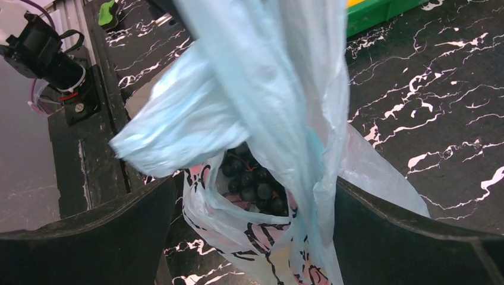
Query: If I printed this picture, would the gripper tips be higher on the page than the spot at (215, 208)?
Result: Yes.
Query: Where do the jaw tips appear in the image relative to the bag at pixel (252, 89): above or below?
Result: The jaw tips appear below the bag at pixel (252, 89) in the image.
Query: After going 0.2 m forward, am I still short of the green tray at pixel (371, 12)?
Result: Yes.
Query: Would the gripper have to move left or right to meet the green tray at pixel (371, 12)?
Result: For the green tray at pixel (371, 12), it's right.
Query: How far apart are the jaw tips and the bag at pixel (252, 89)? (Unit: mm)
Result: About 71 mm.
